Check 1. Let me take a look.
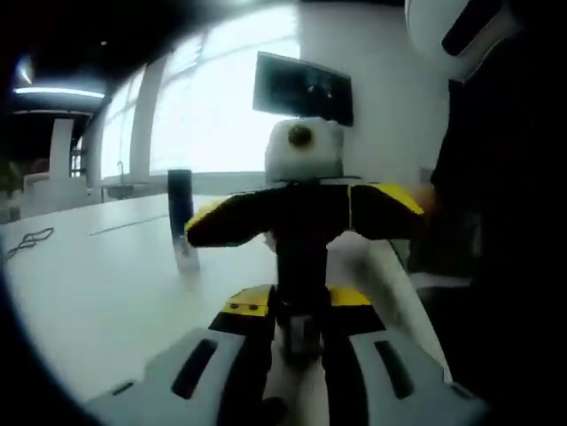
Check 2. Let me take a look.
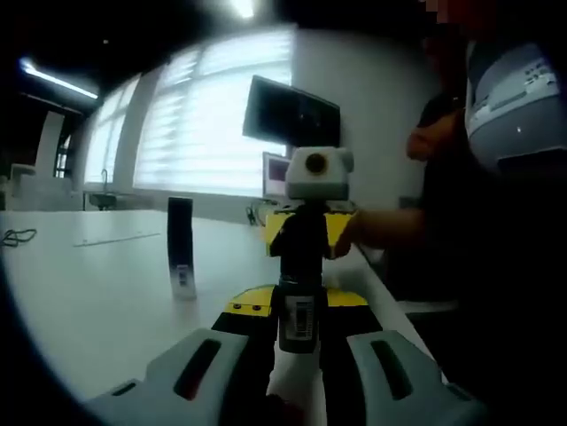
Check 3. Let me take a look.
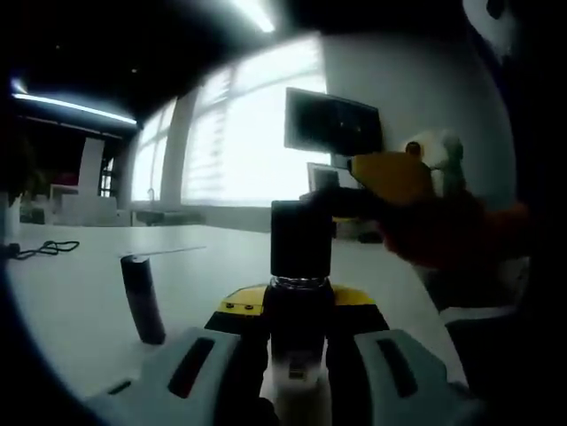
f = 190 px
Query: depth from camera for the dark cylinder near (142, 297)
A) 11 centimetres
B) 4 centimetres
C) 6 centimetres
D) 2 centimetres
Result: A) 11 centimetres
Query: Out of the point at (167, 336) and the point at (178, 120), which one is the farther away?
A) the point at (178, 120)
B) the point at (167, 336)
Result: A) the point at (178, 120)
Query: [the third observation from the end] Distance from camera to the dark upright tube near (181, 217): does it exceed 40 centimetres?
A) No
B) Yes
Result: A) No
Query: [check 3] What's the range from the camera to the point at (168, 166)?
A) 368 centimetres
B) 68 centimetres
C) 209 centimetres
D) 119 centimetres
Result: C) 209 centimetres
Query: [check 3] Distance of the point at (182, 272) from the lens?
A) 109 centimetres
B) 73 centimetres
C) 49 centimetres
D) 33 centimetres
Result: D) 33 centimetres
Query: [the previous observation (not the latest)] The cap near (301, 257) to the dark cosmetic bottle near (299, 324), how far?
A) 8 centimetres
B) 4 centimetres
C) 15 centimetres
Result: B) 4 centimetres
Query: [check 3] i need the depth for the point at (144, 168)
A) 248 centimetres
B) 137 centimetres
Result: A) 248 centimetres
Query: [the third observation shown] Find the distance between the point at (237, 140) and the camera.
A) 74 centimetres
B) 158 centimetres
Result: B) 158 centimetres
